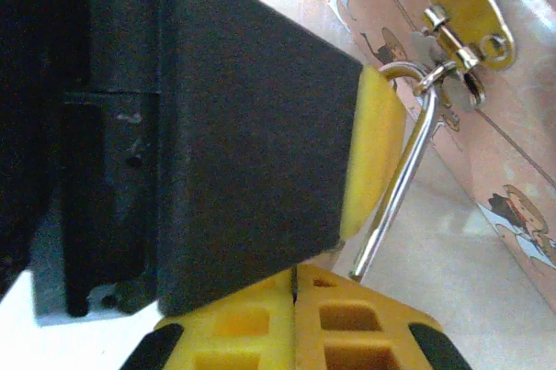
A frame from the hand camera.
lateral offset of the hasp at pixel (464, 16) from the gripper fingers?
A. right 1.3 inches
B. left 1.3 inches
A. right 1.3 inches
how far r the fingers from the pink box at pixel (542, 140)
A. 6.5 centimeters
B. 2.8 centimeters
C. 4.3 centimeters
A. 6.5 centimeters
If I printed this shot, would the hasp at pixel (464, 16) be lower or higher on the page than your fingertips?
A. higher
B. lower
A. higher
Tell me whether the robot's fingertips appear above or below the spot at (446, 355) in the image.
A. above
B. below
A. above
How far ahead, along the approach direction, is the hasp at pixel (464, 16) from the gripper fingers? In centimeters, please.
0.7 centimeters
